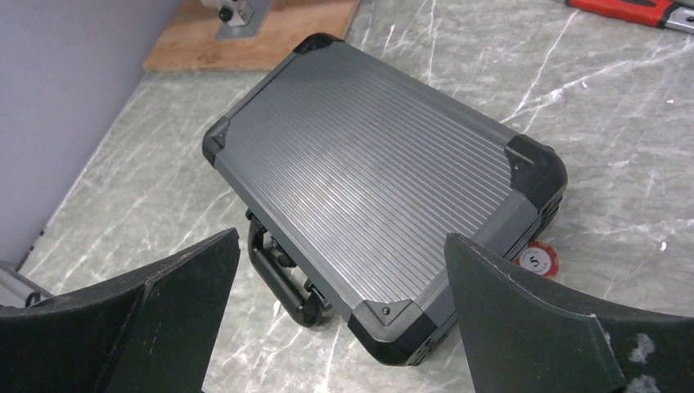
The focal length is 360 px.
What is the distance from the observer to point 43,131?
63.7 centimetres

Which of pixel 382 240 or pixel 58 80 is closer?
pixel 382 240

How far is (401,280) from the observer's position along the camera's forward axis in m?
0.268

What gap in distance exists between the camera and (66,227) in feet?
1.970

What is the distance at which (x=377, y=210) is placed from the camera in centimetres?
30.0

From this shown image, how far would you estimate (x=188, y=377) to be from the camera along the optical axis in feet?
0.350

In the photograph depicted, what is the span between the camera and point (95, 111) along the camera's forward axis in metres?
0.704

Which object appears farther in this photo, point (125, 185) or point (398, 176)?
point (125, 185)

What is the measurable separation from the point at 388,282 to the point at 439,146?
124 mm

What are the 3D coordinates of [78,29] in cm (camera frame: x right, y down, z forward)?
(-51.2, -30.6, 65.2)

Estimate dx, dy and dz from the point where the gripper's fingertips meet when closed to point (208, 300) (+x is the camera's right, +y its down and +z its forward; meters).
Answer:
(-0.044, 0.017, -0.029)

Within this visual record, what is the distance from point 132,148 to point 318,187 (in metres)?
0.476

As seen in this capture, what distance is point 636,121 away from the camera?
1.164ft

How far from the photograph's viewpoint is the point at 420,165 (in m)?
0.304

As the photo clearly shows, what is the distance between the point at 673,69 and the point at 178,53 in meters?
0.757

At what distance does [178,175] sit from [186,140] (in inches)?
2.59

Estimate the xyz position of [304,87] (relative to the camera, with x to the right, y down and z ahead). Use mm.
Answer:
(-54, -119, 393)

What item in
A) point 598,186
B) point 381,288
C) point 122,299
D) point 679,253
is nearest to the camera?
point 122,299

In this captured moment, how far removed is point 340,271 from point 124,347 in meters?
0.215

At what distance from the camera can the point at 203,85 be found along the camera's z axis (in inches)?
24.99

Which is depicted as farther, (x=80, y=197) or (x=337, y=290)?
(x=80, y=197)

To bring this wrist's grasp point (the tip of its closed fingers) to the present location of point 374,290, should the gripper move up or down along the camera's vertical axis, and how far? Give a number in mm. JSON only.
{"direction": "down", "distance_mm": 54}

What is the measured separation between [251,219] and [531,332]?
0.369 m

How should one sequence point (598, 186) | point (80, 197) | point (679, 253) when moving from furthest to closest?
point (80, 197)
point (598, 186)
point (679, 253)

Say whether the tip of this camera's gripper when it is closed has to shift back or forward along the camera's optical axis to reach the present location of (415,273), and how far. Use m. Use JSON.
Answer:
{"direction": "forward", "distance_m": 0.117}

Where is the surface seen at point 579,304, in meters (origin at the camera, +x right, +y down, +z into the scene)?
(0.048, 0.023, 0.074)

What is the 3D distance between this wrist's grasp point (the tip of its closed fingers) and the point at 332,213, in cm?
16.5
